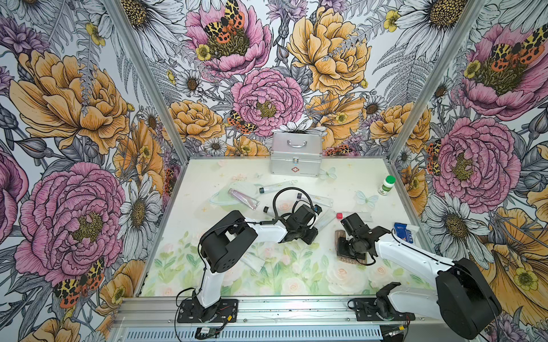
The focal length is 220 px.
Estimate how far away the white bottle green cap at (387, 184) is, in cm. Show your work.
Edge pixels: (381, 194), (393, 175)
Real size: about 10.8 cm
Size in pixels = sqrt((393 - 381)^2 + (194 - 175)^2) = 22 px
Depth = focal length * real size / size in pixels = 220 * 10.8 / 22 = 108.0 cm
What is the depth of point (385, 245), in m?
0.583
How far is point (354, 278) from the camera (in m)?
0.829
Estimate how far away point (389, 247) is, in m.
0.572
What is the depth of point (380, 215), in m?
1.002
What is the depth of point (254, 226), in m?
0.558
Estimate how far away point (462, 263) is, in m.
0.454
